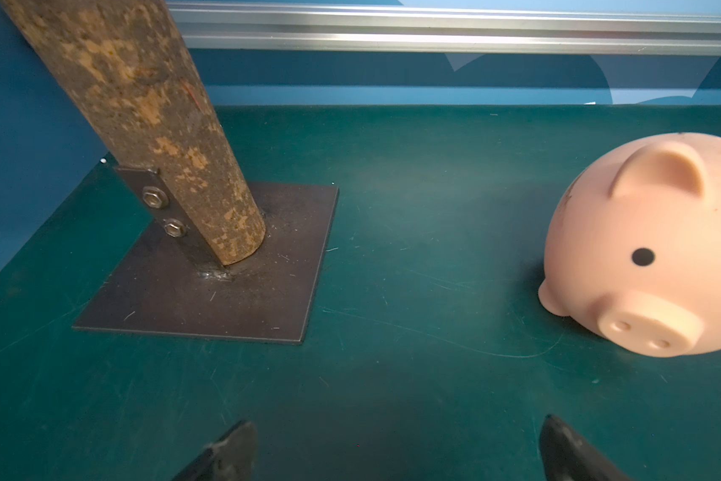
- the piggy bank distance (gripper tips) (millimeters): 124
